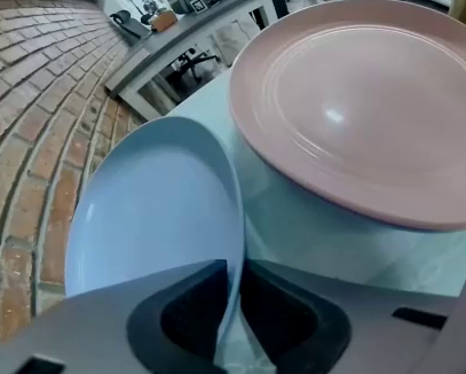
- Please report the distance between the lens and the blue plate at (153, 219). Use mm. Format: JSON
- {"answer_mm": 162}
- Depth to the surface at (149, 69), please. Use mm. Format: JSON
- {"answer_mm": 565}
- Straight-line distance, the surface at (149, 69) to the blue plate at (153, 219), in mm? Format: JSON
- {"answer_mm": 685}
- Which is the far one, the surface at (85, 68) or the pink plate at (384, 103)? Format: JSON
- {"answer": "surface at (85, 68)"}
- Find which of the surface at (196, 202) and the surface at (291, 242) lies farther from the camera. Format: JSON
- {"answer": "surface at (196, 202)"}
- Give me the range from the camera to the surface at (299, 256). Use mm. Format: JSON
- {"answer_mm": 101}
